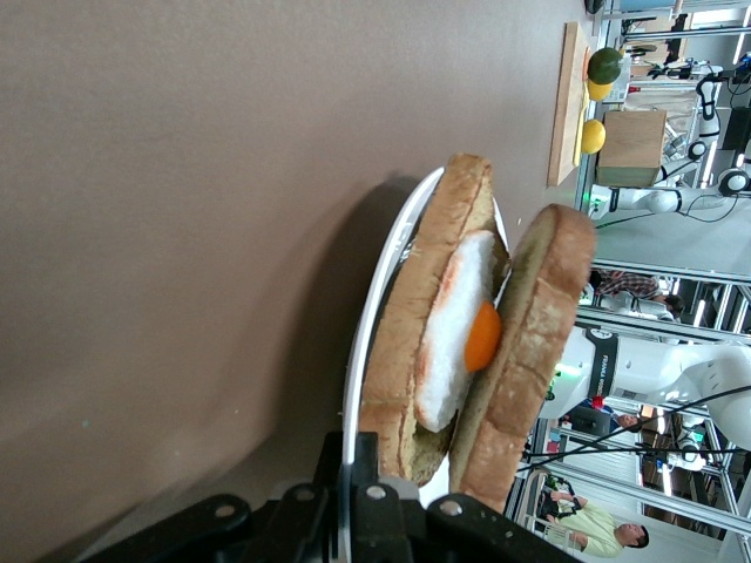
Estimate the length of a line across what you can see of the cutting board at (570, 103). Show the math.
Real size ≈ 24.3 cm
Edge pixels: (561, 181), (580, 26)
Apparent size = √((580 - 561)² + (181 - 26)²) = 156 px
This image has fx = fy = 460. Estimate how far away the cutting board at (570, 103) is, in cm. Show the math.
Depth = focal length · real size / apparent size = 460 · 24.3 / 156 = 71.7 cm
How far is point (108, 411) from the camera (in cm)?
9.8
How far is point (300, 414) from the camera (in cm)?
17.0
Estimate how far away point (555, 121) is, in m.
0.713
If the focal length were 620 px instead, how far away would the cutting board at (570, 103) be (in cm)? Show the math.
Depth = focal length · real size / apparent size = 620 · 24.3 / 156 = 96.6 cm
